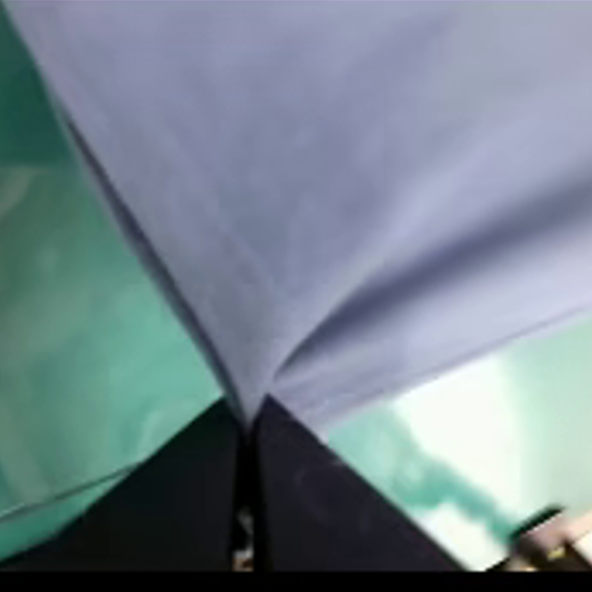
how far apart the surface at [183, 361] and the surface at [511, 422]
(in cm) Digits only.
20.1
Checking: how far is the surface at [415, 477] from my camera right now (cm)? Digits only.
40.3
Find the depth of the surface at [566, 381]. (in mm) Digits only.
433
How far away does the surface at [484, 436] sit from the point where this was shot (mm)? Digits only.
417
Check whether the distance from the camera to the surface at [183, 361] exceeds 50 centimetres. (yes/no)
No
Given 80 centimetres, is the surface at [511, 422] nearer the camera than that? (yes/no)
Yes
